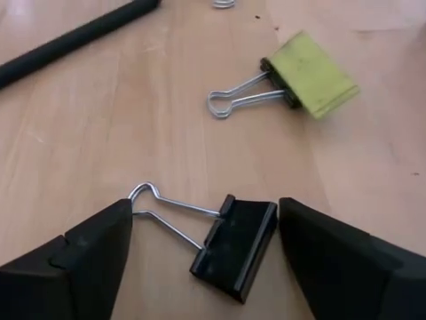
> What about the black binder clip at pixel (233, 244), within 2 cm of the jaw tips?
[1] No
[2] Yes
1
